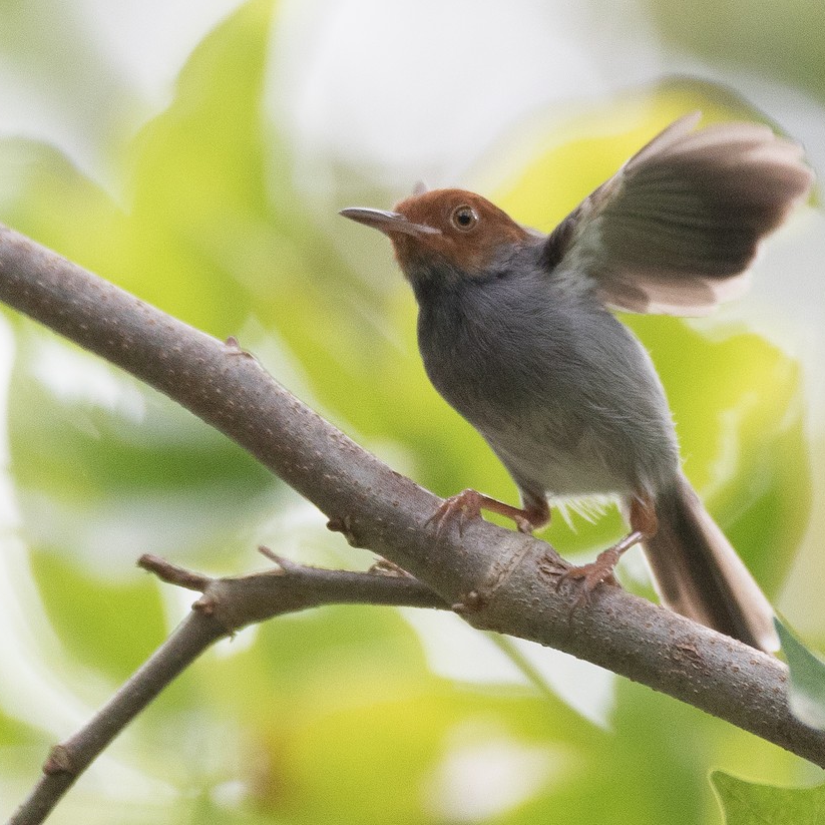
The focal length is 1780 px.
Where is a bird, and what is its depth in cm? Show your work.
Location: (585, 358)
Edges: (592, 191), (610, 581)
Span in pixels = √((610 − 592)² + (581 − 191)²) = 390 px
True span ≈ 6.6 cm
Distance = focal length × true span ÷ span in pixels = 1780 × 6.6 ÷ 390 = 30.1 cm
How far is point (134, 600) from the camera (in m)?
0.238
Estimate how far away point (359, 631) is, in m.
0.246
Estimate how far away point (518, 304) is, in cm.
31.0
